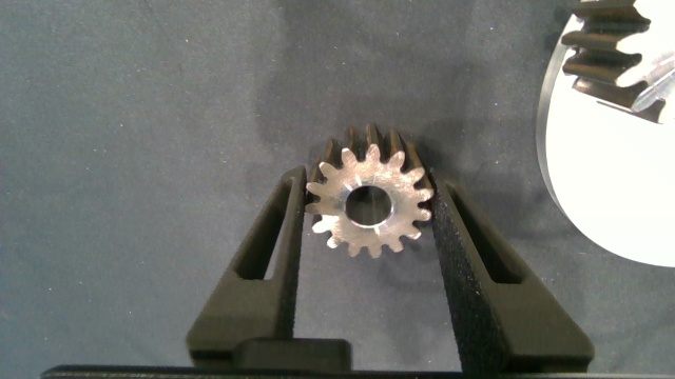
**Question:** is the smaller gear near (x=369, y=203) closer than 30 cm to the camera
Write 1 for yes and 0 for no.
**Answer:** 1

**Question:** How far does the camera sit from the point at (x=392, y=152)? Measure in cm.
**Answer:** It's 11.2 cm away.

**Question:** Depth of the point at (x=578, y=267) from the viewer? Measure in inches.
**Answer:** Roughly 6.0 in from the viewpoint.

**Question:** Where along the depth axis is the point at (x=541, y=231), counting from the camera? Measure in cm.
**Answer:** 14.5 cm.

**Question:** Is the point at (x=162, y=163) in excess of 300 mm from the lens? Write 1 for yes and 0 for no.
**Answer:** 0

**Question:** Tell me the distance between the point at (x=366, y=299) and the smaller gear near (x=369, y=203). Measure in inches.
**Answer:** They're about 2.5 in apart.

